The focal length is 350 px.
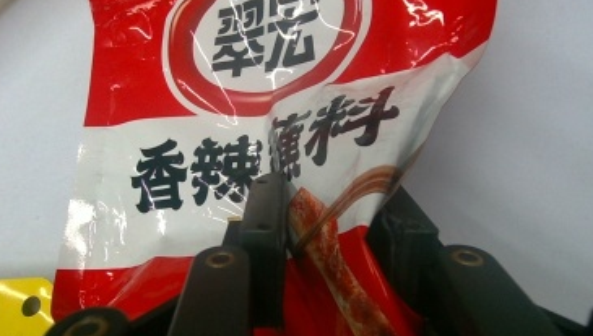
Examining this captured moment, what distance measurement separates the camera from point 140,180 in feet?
0.394

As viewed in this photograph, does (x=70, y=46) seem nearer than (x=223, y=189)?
No

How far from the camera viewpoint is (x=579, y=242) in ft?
0.347

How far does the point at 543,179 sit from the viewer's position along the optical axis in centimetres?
11.3

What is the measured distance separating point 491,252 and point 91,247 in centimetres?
12.8

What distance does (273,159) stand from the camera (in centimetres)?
10.4

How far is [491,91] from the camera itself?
12.6 cm

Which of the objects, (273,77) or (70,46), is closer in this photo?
(273,77)

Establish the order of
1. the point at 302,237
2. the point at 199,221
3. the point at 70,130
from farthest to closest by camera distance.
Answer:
the point at 70,130 > the point at 199,221 > the point at 302,237

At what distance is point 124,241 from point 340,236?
77mm

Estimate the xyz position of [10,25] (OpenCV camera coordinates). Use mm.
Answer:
(-150, -75, 183)

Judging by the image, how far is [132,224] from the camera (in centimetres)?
11.5

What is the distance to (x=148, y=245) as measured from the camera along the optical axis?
11.1 centimetres

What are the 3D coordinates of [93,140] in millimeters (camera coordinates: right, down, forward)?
(-78, -11, 135)

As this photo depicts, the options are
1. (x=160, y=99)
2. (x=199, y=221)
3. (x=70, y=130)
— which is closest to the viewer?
(x=199, y=221)

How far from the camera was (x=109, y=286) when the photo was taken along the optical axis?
0.107 m

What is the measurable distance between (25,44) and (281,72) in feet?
0.489

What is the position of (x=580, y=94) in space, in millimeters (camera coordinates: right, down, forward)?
(95, -25, 120)

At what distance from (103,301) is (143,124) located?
63mm

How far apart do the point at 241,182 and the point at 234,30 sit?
6.1cm

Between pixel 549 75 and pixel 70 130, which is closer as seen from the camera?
pixel 549 75

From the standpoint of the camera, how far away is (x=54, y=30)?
0.580 ft

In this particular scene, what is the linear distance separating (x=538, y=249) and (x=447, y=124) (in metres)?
0.048
